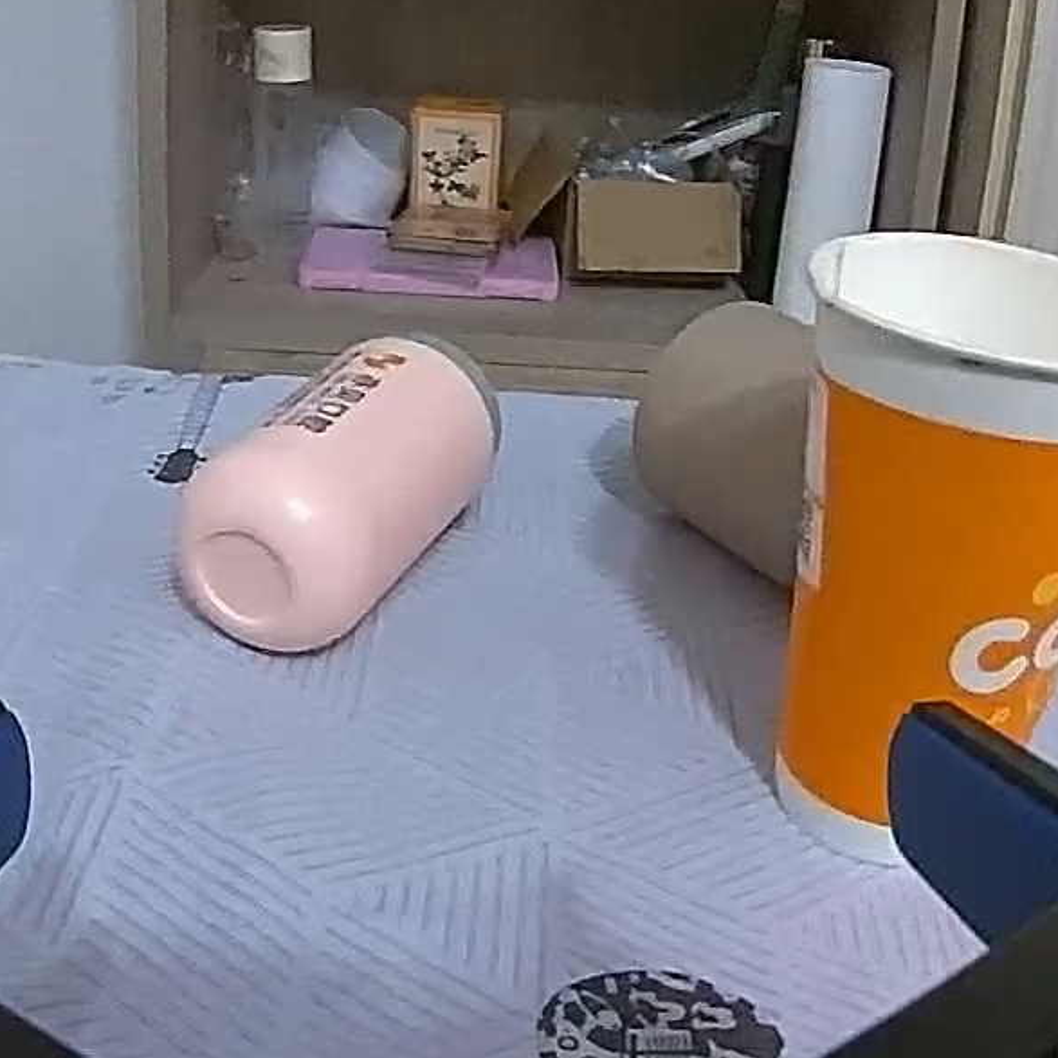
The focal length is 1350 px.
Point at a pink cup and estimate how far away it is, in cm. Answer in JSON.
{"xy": [339, 496], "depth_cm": 35.4}
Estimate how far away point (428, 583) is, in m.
0.408
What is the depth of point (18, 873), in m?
0.277
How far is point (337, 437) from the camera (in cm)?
36.4
